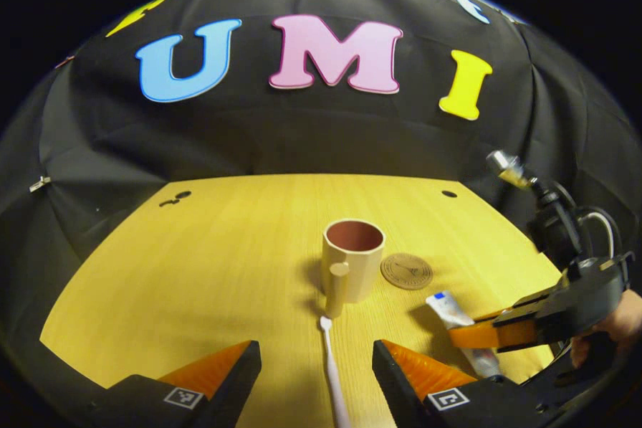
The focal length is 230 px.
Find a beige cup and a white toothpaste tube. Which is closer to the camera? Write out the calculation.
Beige cup: at (352, 236), depth ≈ 30.9 cm
White toothpaste tube: at (483, 358), depth ≈ 17.9 cm
Compare the depths: 17.9 < 30.9
Closer: white toothpaste tube
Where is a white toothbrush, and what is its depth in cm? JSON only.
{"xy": [330, 371], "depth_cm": 21.1}
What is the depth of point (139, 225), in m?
0.45
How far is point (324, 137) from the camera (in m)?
0.61
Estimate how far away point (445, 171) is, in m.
0.68
